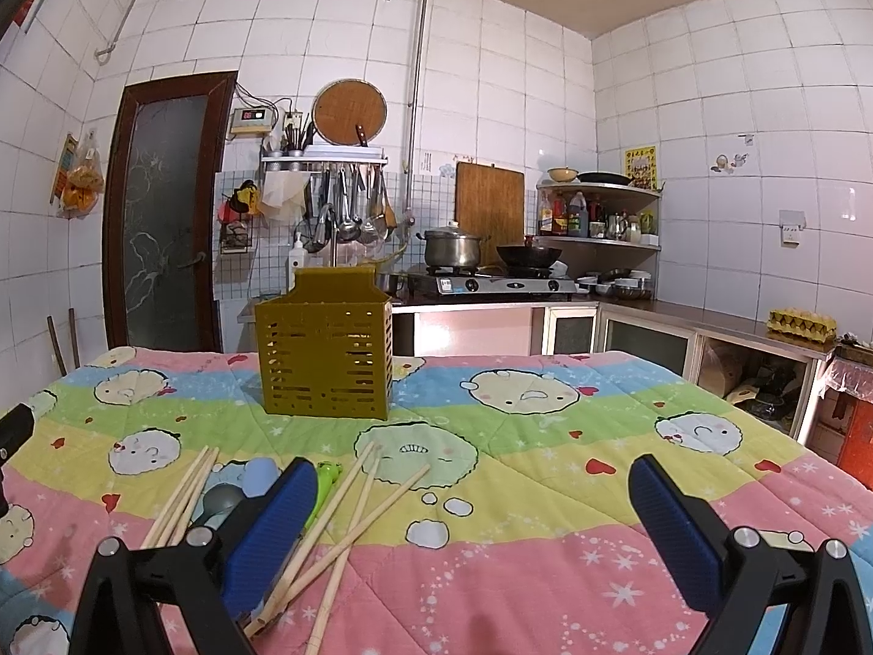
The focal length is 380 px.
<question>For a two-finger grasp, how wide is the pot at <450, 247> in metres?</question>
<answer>0.23 m</answer>
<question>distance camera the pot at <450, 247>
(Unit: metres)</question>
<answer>1.52 m</answer>
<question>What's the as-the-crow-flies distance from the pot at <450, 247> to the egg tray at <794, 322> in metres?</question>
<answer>1.47 m</answer>
